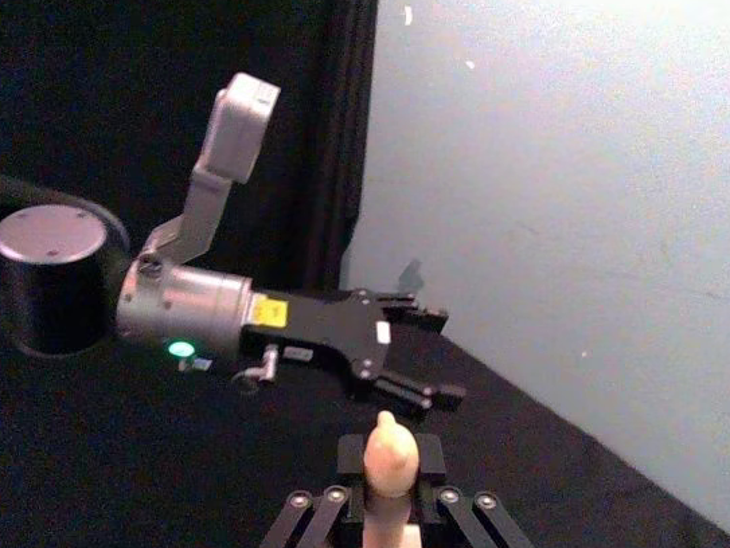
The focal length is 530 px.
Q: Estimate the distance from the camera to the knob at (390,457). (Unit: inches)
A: Approx. 5.5 inches.
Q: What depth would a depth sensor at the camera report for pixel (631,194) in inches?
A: Approx. 19.9 inches.
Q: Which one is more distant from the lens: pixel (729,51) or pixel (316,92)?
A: Pixel (316,92).
